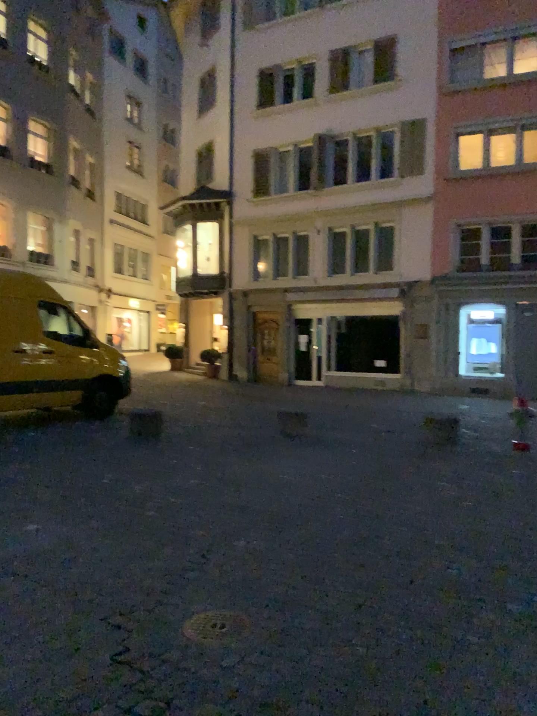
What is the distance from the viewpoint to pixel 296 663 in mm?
2463

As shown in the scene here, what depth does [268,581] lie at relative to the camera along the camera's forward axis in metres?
3.29

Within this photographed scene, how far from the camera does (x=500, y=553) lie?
3812mm

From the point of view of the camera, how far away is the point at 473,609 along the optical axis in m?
2.96

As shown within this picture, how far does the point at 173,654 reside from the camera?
8.24 feet

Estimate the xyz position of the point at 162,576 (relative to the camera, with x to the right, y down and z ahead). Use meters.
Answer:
(-0.59, 1.27, 3.34)

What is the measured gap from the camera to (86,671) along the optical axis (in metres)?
2.39

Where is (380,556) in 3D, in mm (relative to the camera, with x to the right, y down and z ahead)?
(710, 1298, 3727)

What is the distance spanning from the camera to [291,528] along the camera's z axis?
4.27m

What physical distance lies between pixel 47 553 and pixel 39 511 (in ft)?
2.97

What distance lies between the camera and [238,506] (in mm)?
4832

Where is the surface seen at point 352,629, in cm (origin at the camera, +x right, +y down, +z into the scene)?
(39, 129, 275)

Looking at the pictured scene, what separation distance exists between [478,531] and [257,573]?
1.81 m

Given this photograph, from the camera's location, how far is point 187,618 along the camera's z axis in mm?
2842
